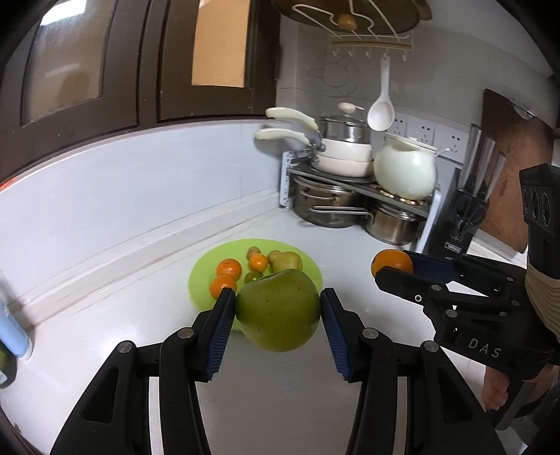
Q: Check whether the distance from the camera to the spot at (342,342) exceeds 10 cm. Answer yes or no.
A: no
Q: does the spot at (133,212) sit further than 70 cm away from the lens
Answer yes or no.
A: no
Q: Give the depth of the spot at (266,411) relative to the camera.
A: 17.7 cm
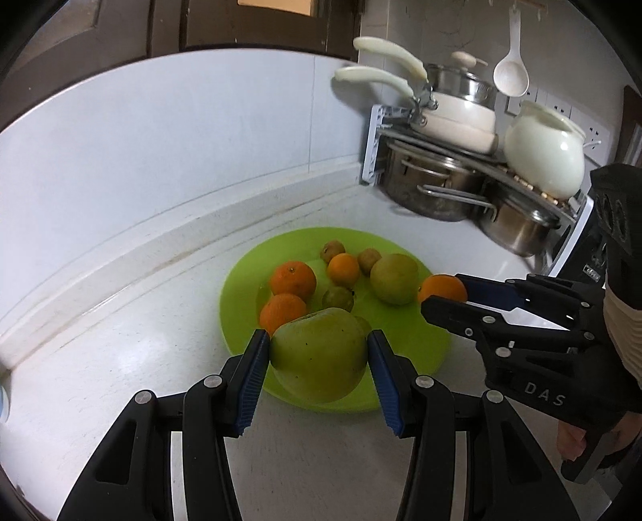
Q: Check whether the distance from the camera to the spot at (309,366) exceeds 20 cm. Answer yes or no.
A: no
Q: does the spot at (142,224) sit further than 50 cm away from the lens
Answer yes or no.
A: no
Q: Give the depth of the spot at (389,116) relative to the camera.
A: 37.3 cm
